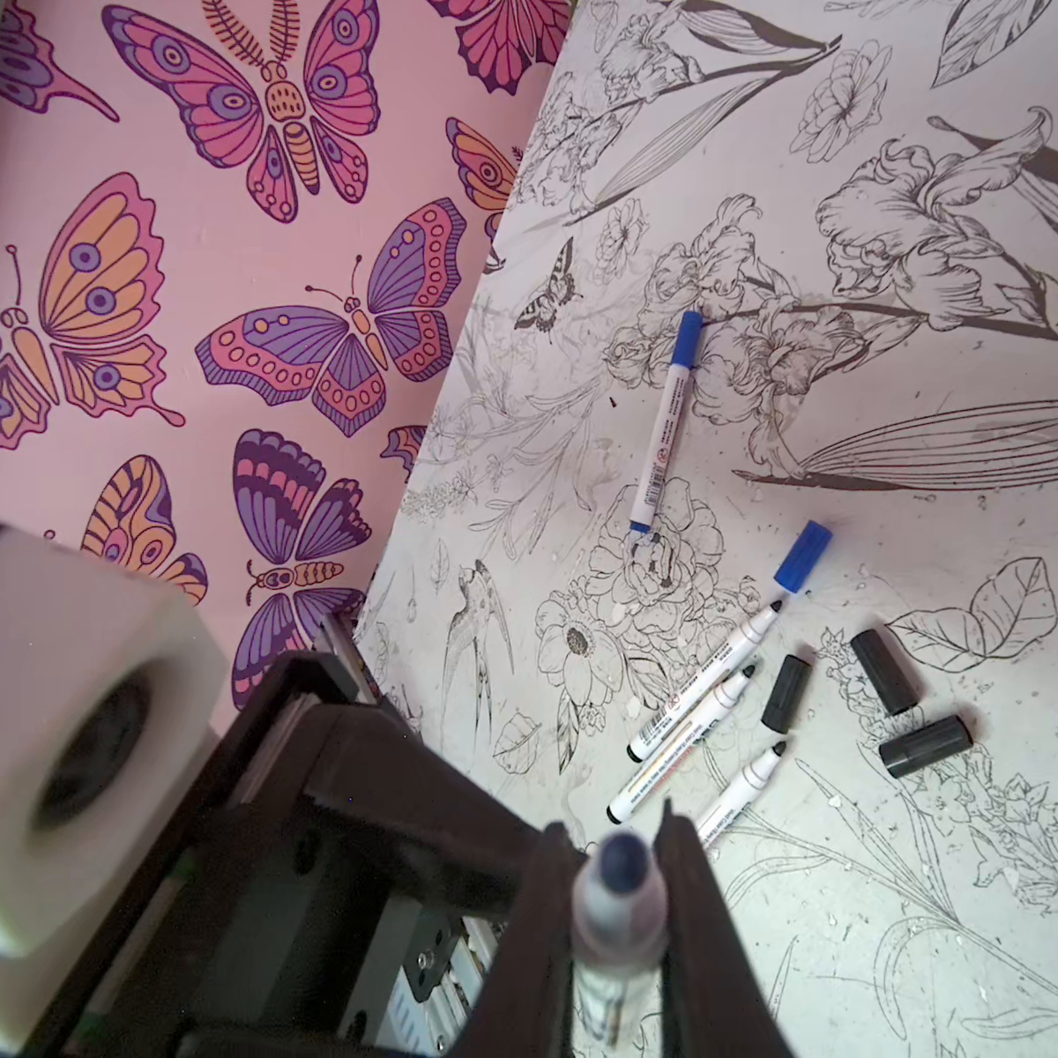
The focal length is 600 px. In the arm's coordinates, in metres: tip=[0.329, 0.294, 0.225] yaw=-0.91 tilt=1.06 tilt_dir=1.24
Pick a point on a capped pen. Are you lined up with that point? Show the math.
Capped pen: pixel (664, 421)
Where the gripper would land if it went straight down: (974, 786)
Error right in the picture ≈ -0.134 m
Error up in the picture ≈ 0.198 m
Picture right, in the arm's axes = (cos(yaw), sin(yaw)) = (cos(-0.91), sin(-0.91)) = (0.614, -0.790)
Picture up, in the arm's axes = (-sin(yaw), cos(yaw)) = (0.790, 0.614)
Move = error right * picture right + error up * picture up = -0.134 * (0.614, -0.790) + 0.198 * (0.790, 0.614) = (0.074, 0.227) m
Target = tip + move = (0.329, 0.294) + (0.074, 0.227) = (0.403, 0.521) m
Length of the move = sqrt(0.074^2 + 0.227^2) = 0.239 m
Lined up (within 0.02 m)? 0.239 >= 0.02, so no
